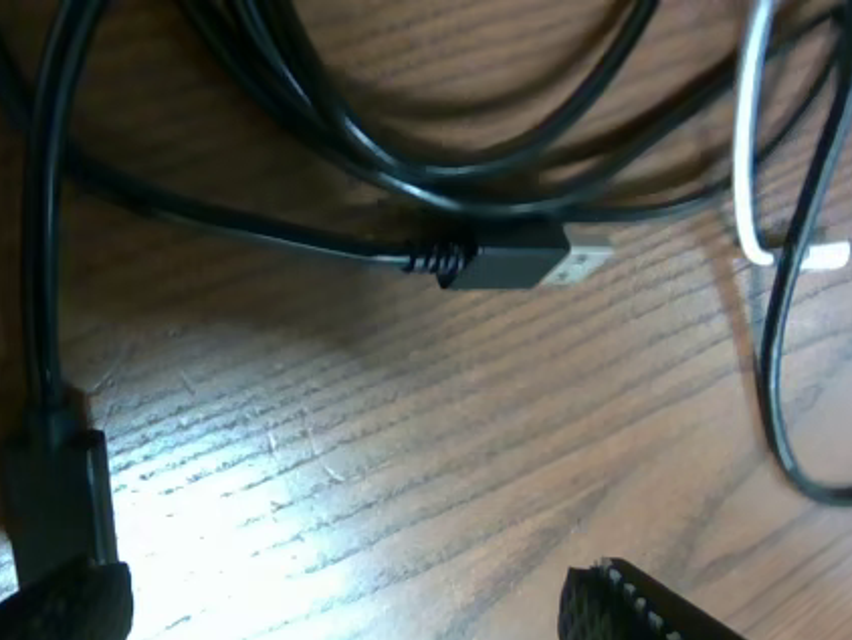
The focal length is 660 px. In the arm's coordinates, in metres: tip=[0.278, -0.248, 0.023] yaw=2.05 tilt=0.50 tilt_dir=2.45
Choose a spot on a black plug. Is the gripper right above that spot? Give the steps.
Black plug: at (59, 523)
Where the gripper would land: (264, 499)
Offset right in the image ≈ -0.036 m
Offset up in the image ≈ 0.005 m (as if seen from straight overhead; perspective puts the point's pixel below the landing spot)
Image right, in the arm's axes = (cos(yaw), sin(yaw)) = (cos(2.05), sin(2.05)) = (-0.461, 0.887)
Image up, in the arm's axes = (-sin(yaw), cos(yaw)) = (-0.887, -0.461)
Move = offset right · image right + offset up · image up = -0.036 · (-0.461, 0.887) + 0.005 · (-0.887, -0.461) = (0.012, -0.034) m
New position = tip + move = (0.278, -0.248) + (0.012, -0.034) = (0.290, -0.282) m
Length of the move = √(0.012² + (-0.034)²) = 0.036 m
Lined up (within 0.02 m)? 0.036 ≥ 0.02, so no
